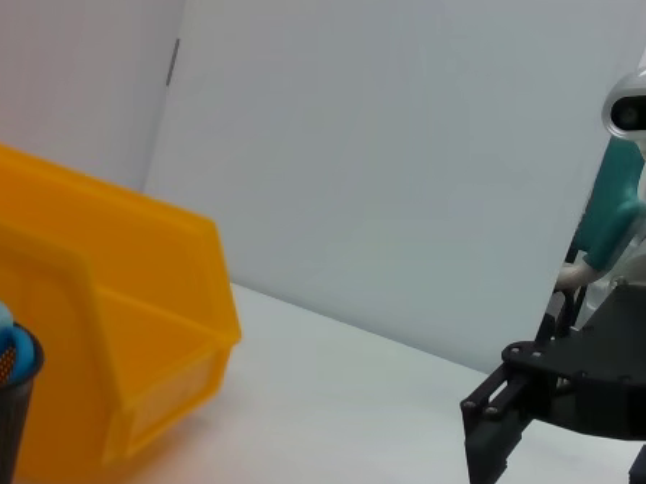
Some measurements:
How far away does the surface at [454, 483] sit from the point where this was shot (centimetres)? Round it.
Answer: About 55 centimetres.
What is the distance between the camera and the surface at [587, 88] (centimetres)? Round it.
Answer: About 75 centimetres.
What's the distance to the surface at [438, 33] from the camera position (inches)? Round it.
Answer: About 31 inches.
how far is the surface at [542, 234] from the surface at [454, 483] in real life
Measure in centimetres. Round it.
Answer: About 30 centimetres.
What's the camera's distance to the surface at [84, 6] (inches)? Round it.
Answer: About 26 inches.
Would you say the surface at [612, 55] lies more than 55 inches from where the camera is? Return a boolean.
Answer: False
